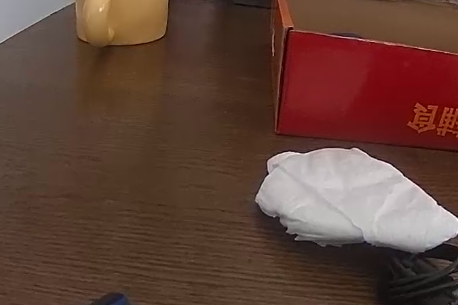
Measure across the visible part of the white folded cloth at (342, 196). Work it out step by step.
Physical size: about 8.8 cm
Opposite edges: (258, 190), (439, 204)
Apparent size = sqrt((439 - 258)^2 + (204 - 190)^2) = 182 px
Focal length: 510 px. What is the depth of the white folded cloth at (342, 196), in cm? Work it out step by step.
Distance = focal length * physical size / apparent size = 510 * 8.8 / 182 = 24.7 cm
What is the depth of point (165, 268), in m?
0.212
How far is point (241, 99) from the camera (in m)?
0.378
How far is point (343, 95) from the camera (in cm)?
31.6
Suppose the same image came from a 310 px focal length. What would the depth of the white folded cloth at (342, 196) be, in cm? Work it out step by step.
Distance = focal length * physical size / apparent size = 310 * 8.8 / 182 = 15.0 cm
